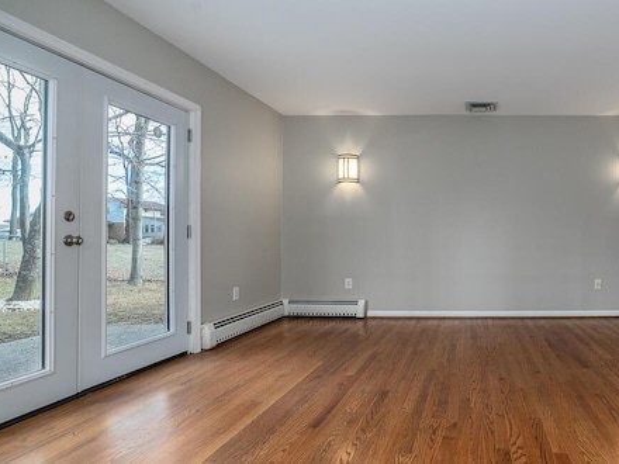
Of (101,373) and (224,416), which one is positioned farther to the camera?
(101,373)

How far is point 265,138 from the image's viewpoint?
4.96m

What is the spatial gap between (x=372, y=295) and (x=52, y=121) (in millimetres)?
3793

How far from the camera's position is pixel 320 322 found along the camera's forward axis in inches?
196

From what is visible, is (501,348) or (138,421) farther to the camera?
(501,348)

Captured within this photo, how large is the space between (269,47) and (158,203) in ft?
4.66

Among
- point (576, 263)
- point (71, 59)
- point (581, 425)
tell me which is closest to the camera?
point (581, 425)

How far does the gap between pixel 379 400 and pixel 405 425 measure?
1.17ft

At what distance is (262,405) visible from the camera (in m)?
2.46

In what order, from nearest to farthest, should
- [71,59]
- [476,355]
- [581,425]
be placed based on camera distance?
[581,425], [71,59], [476,355]

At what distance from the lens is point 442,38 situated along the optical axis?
318 cm

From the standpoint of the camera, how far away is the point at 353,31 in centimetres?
311

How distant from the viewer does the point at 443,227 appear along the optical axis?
526 centimetres

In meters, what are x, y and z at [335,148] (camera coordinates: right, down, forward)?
(0.31, -0.99, 5.37)

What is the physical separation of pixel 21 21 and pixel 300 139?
3.41m

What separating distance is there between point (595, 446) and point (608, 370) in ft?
4.54

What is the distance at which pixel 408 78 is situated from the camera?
4.01 metres

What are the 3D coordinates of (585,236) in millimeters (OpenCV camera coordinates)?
(3189, 57, 5106)

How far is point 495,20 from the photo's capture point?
2.89 metres

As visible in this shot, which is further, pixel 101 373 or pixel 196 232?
pixel 196 232

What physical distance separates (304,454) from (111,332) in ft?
5.17

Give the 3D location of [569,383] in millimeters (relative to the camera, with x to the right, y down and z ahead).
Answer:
(1617, 941, 2761)

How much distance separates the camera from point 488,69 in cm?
377
